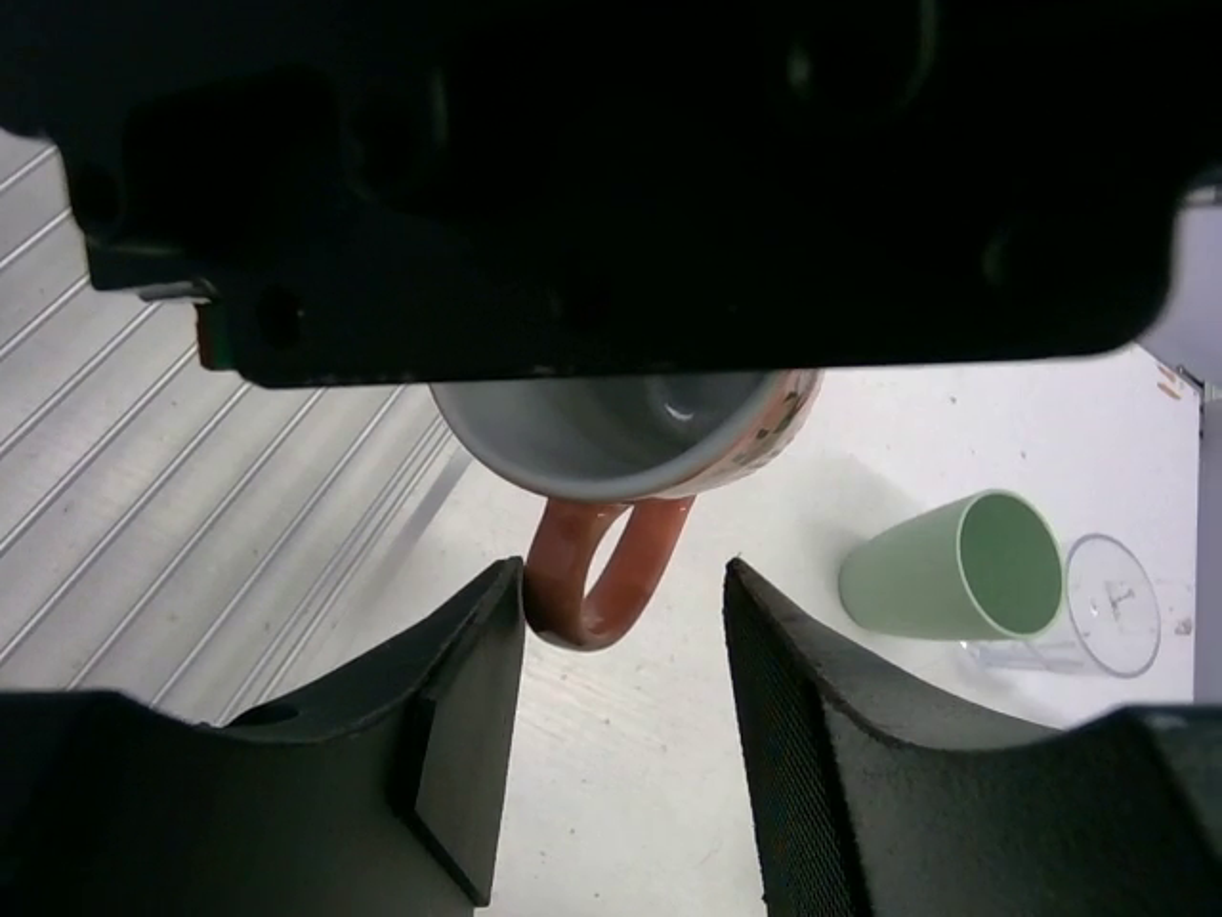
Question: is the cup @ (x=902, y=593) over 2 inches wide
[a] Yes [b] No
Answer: [a]

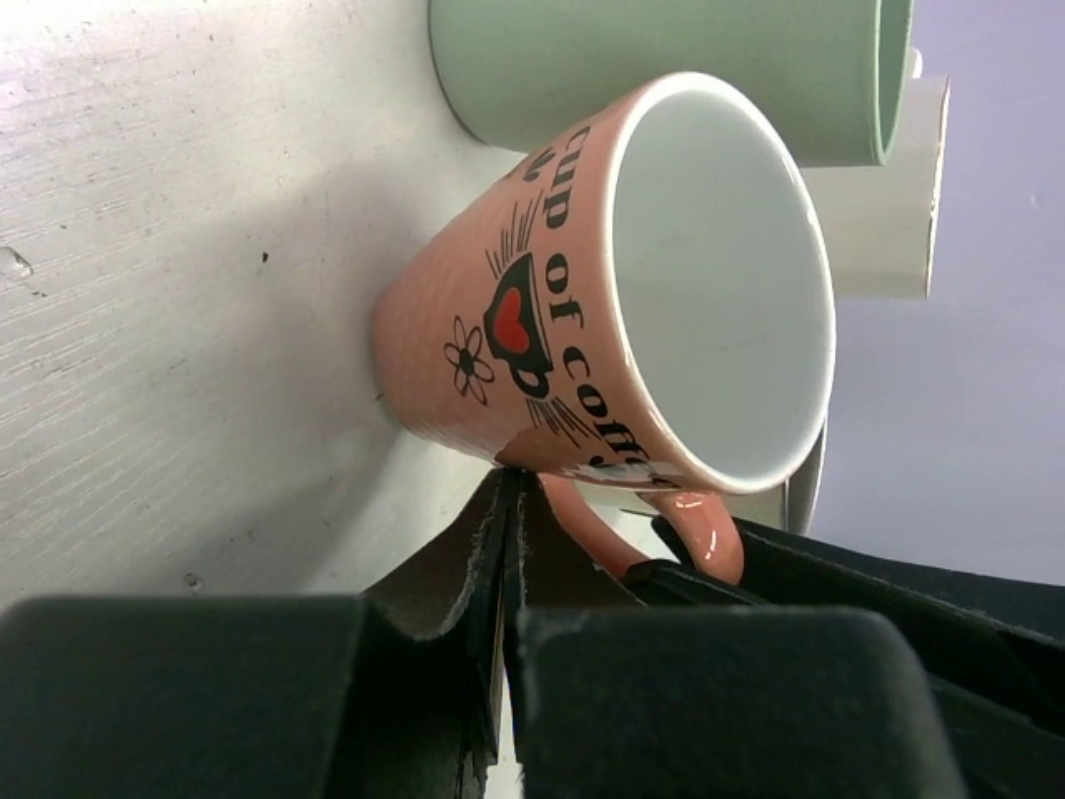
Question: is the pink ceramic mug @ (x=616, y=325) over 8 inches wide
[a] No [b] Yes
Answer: [a]

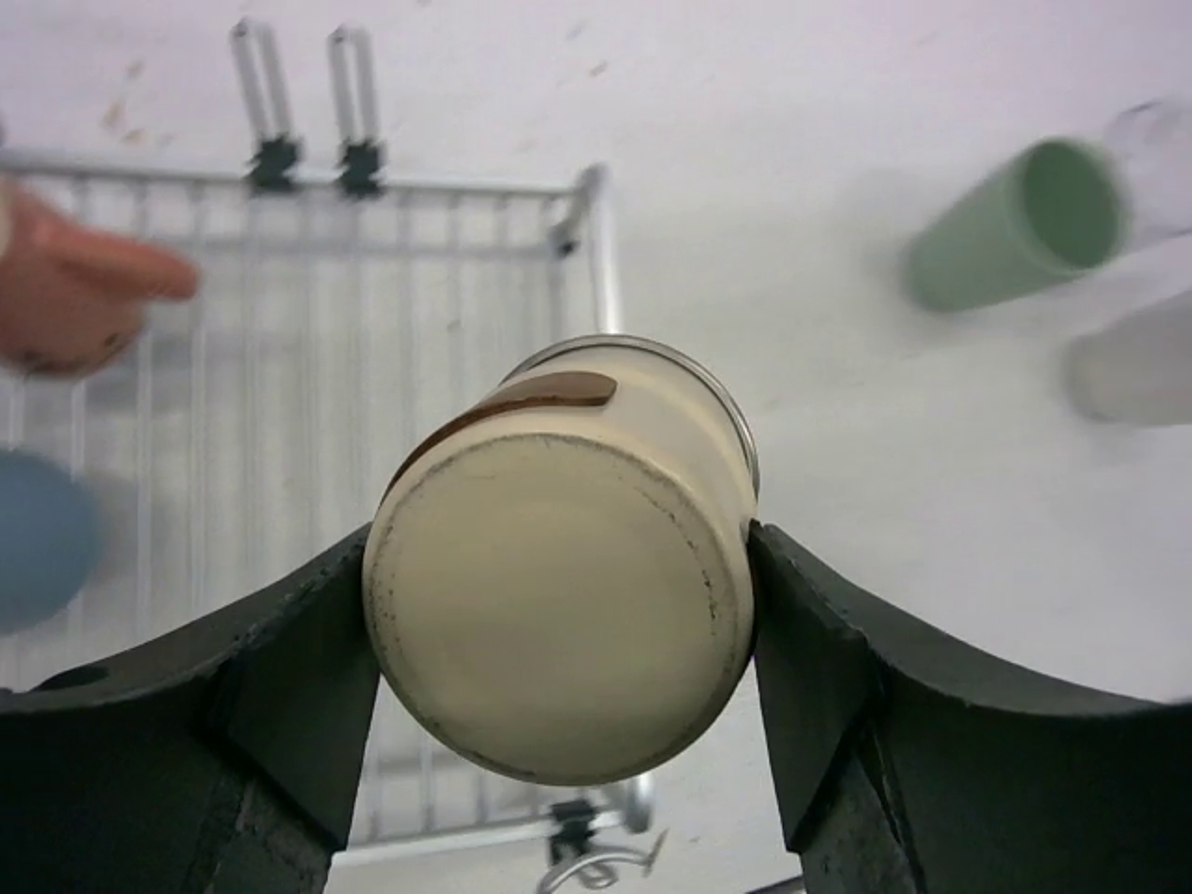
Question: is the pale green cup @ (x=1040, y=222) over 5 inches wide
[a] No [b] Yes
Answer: [a]

